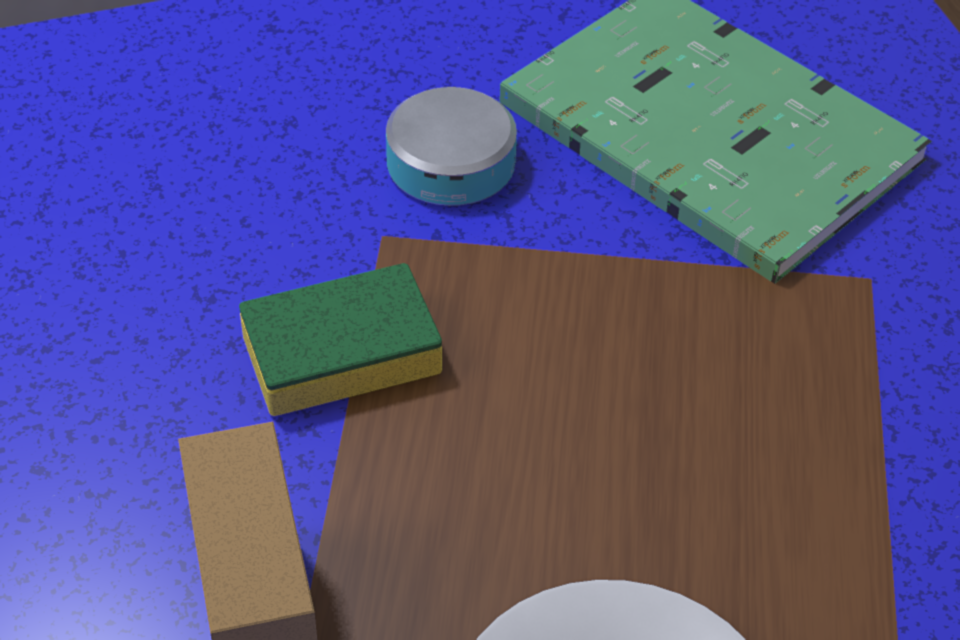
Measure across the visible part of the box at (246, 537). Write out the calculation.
Actual size ≈ 4.7 cm
Edges: (196, 546), (296, 530)
Size in pixels = √((296 − 196)² + (546 − 530)²) = 101 px
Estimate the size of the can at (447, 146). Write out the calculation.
Actual size ≈ 8.3 cm
Edges: (386, 146), (515, 146)
Size in pixels = 515 − 386 = 129 px
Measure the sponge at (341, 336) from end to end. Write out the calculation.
Actual size ≈ 10.8 cm
Edges: (251, 360), (430, 314)
Size in pixels = √((430 − 251)² + (360 − 314)²) = 185 px
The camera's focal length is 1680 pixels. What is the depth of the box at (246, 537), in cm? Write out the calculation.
Depth = focal length × actual size / size in pixels = 1680 × 4.7 / 101 = 78.2 cm
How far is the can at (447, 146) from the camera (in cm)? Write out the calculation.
Depth = focal length × actual size / size in pixels = 1680 × 8.3 / 129 = 108.1 cm
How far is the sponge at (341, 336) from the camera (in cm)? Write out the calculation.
Depth = focal length × actual size / size in pixels = 1680 × 10.8 / 185 = 98.1 cm
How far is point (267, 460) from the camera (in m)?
0.828
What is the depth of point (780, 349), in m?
1.009
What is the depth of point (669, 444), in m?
0.959
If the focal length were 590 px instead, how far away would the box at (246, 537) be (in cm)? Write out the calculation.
Depth = focal length × actual size / size in pixels = 590 × 4.7 / 101 = 27.5 cm
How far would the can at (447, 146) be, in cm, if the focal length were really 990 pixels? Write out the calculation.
Depth = focal length × actual size / size in pixels = 990 × 8.3 / 129 = 63.7 cm
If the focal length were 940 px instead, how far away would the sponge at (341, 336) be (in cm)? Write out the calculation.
Depth = focal length × actual size / size in pixels = 940 × 10.8 / 185 = 54.9 cm
